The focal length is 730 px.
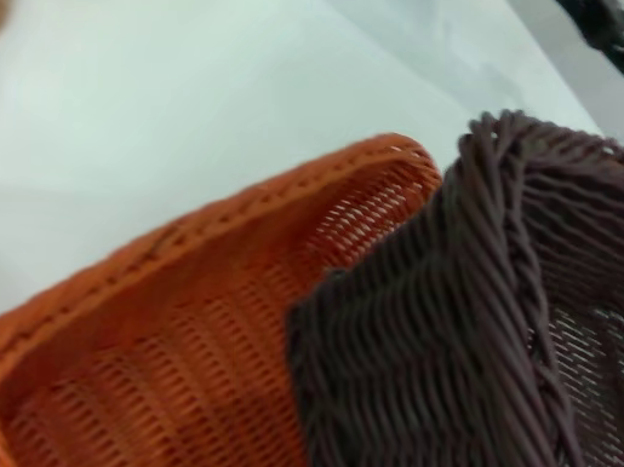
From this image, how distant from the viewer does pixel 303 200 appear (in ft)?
1.168

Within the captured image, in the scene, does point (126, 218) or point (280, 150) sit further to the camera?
point (280, 150)

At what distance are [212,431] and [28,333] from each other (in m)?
0.142

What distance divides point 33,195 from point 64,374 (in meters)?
0.090

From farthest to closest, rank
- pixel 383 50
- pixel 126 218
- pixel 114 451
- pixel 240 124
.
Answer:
pixel 383 50, pixel 240 124, pixel 126 218, pixel 114 451

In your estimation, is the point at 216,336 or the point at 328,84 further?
the point at 328,84

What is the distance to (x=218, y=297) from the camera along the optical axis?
1.254 feet

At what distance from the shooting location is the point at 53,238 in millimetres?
357

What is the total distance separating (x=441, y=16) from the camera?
0.629 metres

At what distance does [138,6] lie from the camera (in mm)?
426

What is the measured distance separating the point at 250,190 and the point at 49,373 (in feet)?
0.379

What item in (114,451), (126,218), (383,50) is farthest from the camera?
(383,50)

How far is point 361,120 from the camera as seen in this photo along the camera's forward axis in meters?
0.526

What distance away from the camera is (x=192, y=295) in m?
0.367

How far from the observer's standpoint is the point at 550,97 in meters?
0.714

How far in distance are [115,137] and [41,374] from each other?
0.465 feet

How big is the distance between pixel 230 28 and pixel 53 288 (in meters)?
0.256

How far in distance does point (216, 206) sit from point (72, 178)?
0.098 meters

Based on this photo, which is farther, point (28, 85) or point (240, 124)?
point (240, 124)

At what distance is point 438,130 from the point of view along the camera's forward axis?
58.1cm

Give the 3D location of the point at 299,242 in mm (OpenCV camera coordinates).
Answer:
(-7, 5, 418)

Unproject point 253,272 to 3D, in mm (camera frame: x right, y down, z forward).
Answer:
(-32, 21, 399)

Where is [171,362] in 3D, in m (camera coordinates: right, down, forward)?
(-0.068, 0.063, 0.359)
